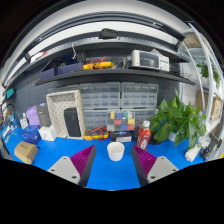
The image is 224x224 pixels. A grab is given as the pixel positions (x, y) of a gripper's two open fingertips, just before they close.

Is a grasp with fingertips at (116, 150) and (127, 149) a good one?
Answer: Yes

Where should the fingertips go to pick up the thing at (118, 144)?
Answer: [[107, 154], [125, 152]]

